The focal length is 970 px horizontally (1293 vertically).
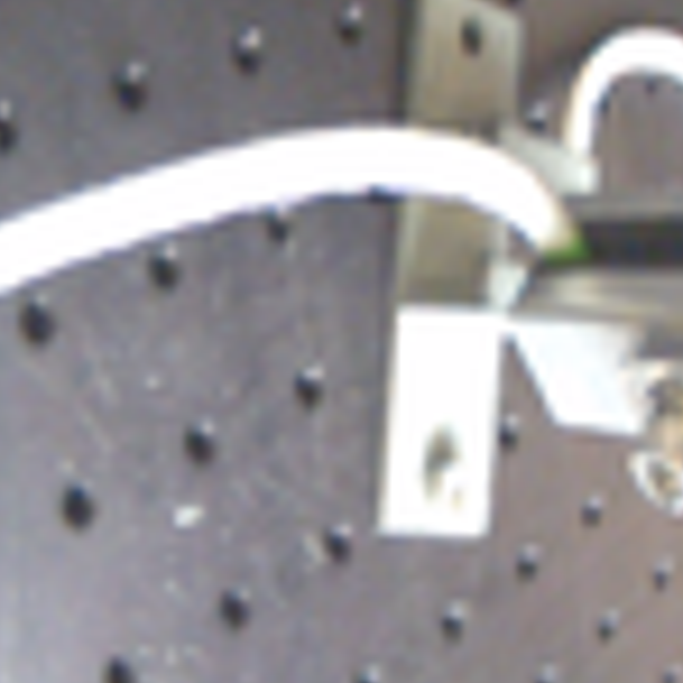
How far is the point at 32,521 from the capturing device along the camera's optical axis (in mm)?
153

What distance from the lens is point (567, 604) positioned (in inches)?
9.02

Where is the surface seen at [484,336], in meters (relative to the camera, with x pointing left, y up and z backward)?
(-0.031, 0.001, -0.208)

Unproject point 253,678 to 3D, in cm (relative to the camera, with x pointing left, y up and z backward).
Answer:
(1.7, -4.8, -17.8)

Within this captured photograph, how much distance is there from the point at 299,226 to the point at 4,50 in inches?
2.42

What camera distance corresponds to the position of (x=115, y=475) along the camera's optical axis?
16.2cm

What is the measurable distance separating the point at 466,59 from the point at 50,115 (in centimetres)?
9.3

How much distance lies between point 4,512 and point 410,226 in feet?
0.301

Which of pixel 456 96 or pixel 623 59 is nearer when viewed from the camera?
pixel 456 96

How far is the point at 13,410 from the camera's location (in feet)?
0.497

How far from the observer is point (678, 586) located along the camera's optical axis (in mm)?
256

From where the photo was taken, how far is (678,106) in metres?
0.256

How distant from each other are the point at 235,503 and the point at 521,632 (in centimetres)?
8.1

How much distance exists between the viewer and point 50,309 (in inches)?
6.13

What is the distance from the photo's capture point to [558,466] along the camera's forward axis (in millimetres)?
227

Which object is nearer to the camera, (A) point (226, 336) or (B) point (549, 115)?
(A) point (226, 336)

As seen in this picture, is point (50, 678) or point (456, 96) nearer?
point (50, 678)

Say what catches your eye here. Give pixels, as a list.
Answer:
- cable [189,198]
